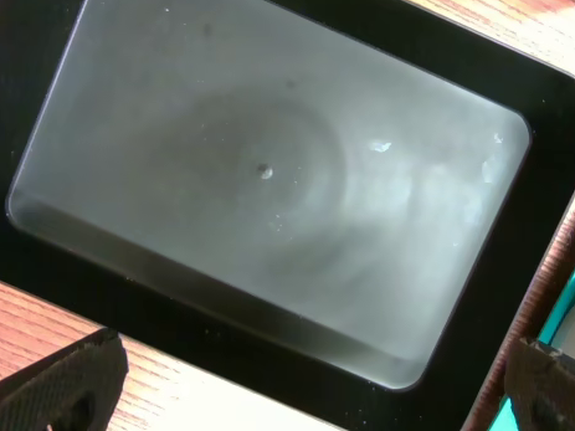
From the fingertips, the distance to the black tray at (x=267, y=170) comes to 0.14 meters.
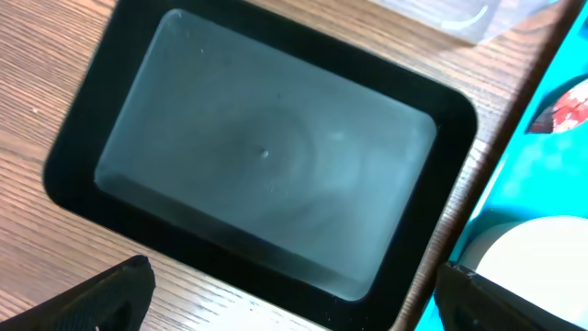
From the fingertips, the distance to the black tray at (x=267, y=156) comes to 0.16 meters.
